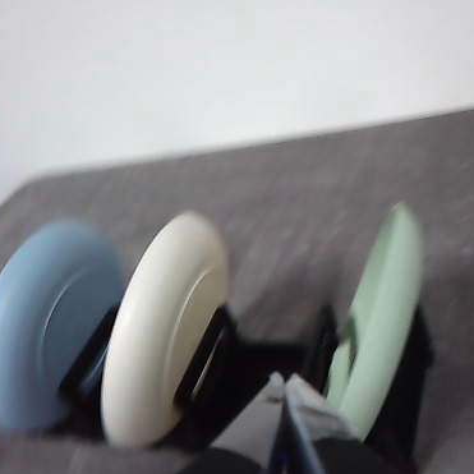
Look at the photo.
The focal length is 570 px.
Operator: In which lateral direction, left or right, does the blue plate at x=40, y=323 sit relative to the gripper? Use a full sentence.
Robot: With respect to the fingers, the blue plate at x=40, y=323 is located on the left.
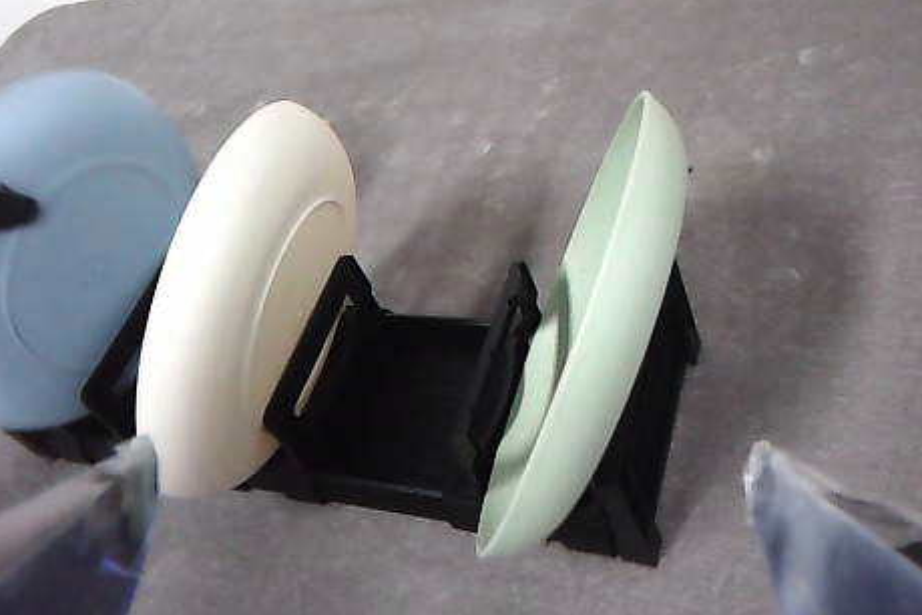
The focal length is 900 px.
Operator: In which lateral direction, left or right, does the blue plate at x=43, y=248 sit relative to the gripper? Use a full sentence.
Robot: With respect to the fingers, the blue plate at x=43, y=248 is located on the left.
